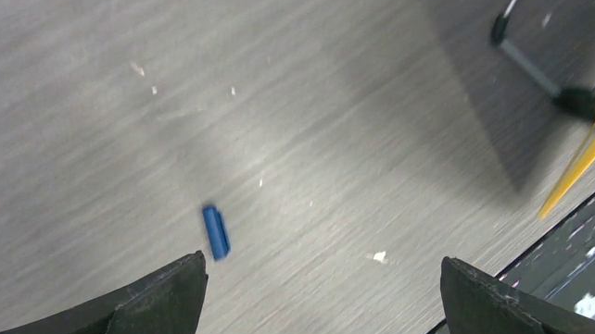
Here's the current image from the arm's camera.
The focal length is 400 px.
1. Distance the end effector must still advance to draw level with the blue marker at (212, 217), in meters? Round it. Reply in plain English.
The remaining forward travel before the fingers are even with the blue marker at (212, 217) is 0.12 meters.
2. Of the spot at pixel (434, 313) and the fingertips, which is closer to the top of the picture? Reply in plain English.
The fingertips are closer to the top edge than the spot at pixel (434, 313).
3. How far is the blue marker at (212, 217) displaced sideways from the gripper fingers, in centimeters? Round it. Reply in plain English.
Taken left-right from the claw, the blue marker at (212, 217) is located 9 centimeters left.
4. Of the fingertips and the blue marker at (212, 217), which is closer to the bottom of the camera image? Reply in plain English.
The fingertips are closer to the bottom edge than the blue marker at (212, 217).
